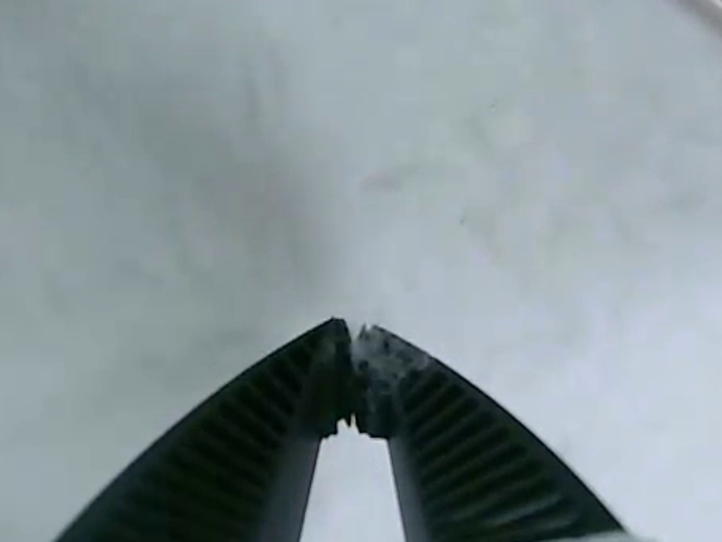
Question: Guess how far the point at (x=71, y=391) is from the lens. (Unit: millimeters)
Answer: That's 136 mm.

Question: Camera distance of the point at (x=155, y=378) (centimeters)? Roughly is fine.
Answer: It's 14 cm away.

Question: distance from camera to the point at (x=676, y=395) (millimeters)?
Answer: Its depth is about 156 mm.

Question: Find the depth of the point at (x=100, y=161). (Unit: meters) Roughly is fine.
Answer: The camera is 0.14 m from the point at (x=100, y=161).

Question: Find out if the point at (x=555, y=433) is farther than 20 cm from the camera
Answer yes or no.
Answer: No.

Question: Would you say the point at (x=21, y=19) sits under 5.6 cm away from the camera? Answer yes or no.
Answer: No.

